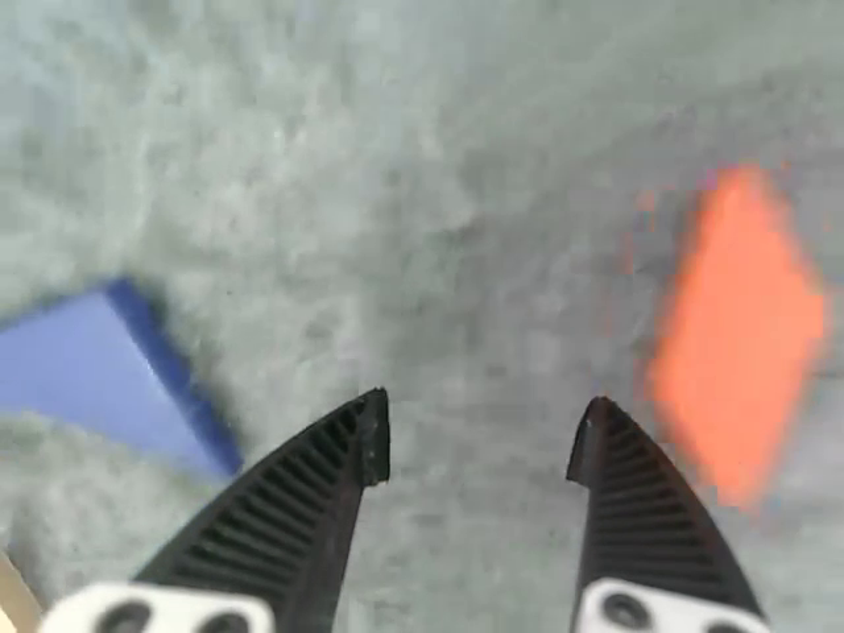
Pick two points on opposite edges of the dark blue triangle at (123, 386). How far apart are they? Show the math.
True size ~ 2.9 cm
Endpoints: (107, 436), (150, 304)
Size in pixels = sqrt((150 - 107)**2 + (436 - 304)**2) = 139 px
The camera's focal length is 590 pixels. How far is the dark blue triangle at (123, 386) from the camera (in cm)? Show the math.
Depth = focal length * true size / size in pixels = 590 * 2.9 / 139 = 12.3 cm
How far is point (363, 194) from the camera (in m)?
0.117
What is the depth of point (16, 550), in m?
0.143
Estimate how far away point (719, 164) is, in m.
0.116
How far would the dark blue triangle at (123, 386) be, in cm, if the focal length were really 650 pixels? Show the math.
Depth = focal length * true size / size in pixels = 650 * 2.9 / 139 = 13.6 cm
